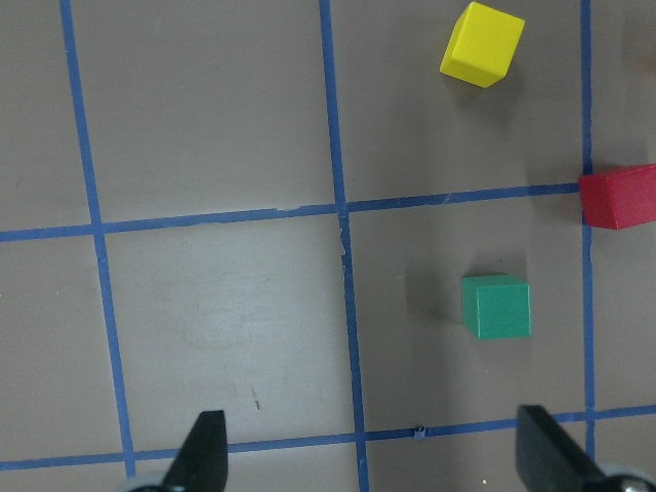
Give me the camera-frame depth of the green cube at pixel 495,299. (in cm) The green cube at pixel 495,299 sits about 43.0 cm away.
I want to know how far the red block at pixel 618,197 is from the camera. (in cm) It's 41.8 cm away.
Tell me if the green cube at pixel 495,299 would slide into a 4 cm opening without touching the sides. no
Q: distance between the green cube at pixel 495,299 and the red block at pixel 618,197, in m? Close to 0.139 m.
